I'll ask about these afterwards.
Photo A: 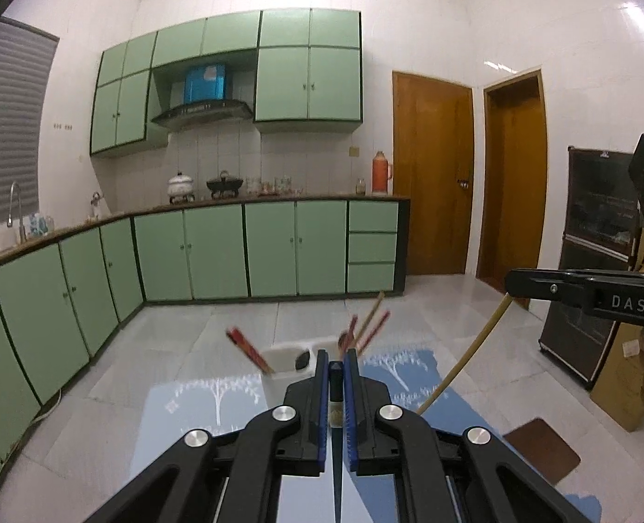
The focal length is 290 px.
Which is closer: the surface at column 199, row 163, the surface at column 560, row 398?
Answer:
Measured from the camera, the closer of the surface at column 199, row 163 and the surface at column 560, row 398 is the surface at column 560, row 398.
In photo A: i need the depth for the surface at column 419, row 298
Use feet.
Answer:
Relative to the camera, the surface at column 419, row 298 sits at a depth of 7.1 ft.
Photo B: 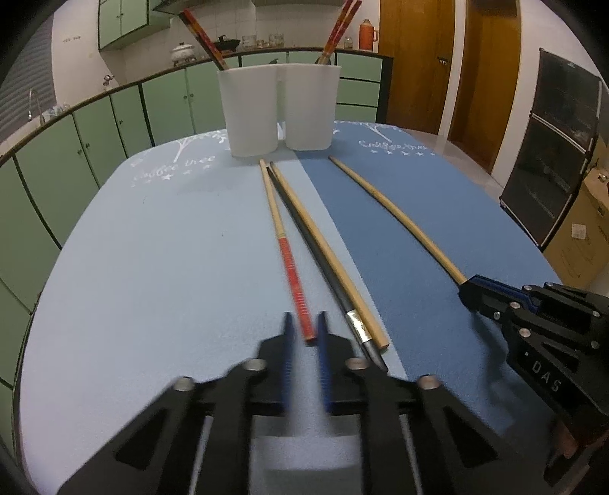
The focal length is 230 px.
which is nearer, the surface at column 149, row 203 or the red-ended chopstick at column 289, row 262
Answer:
Looking at the surface at column 149, row 203 and the red-ended chopstick at column 289, row 262, what sits nearer the lens is the red-ended chopstick at column 289, row 262.
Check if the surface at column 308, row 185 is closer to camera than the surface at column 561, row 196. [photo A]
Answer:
No
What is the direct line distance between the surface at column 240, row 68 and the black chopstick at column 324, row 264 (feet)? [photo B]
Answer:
Going straight from the surface at column 240, row 68 to the black chopstick at column 324, row 264 covers 0.8 ft.
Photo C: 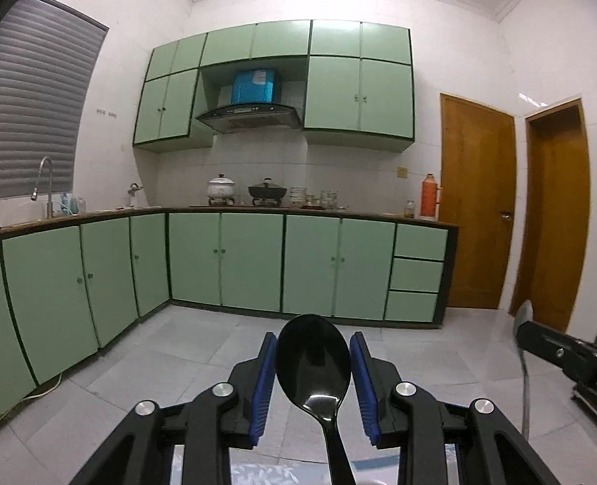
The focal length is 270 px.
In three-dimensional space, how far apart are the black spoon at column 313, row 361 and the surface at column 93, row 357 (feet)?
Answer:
The straight-line distance between the black spoon at column 313, row 361 and the surface at column 93, row 357 is 5.4 ft.
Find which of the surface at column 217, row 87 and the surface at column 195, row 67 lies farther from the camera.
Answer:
Between the surface at column 217, row 87 and the surface at column 195, row 67, the more distant from the lens is the surface at column 217, row 87.
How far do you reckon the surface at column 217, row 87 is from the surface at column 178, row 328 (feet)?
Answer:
Between the surface at column 217, row 87 and the surface at column 178, row 328, the distance is 7.0 ft.
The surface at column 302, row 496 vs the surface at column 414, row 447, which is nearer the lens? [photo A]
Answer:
Between the surface at column 302, row 496 and the surface at column 414, row 447, the lens is nearest to the surface at column 414, row 447.
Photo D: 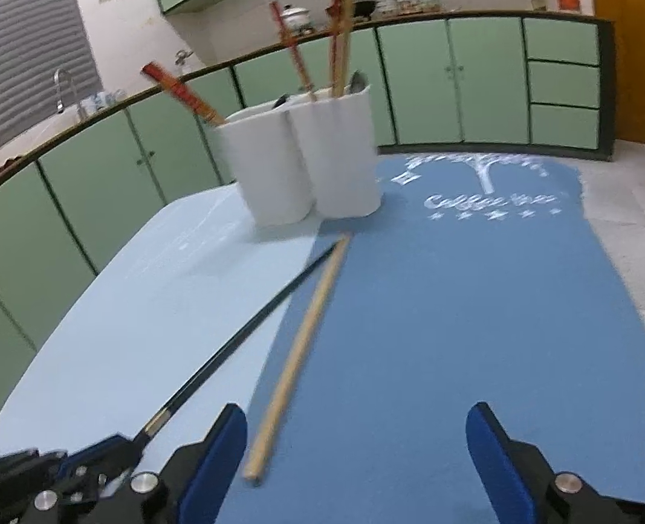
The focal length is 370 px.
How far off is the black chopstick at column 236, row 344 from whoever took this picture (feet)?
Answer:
Measured from the camera, the black chopstick at column 236, row 344 is 0.8 ft away.
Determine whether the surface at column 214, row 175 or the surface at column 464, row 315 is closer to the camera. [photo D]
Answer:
In the comparison between the surface at column 214, row 175 and the surface at column 464, row 315, the closer to the camera is the surface at column 464, row 315.
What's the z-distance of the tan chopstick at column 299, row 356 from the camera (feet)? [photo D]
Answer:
From where the picture was taken, the tan chopstick at column 299, row 356 is about 0.7 ft away.
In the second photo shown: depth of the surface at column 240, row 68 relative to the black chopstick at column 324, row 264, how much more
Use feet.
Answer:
Along the optical axis, the surface at column 240, row 68 is offset behind the black chopstick at column 324, row 264 by 0.1 ft.
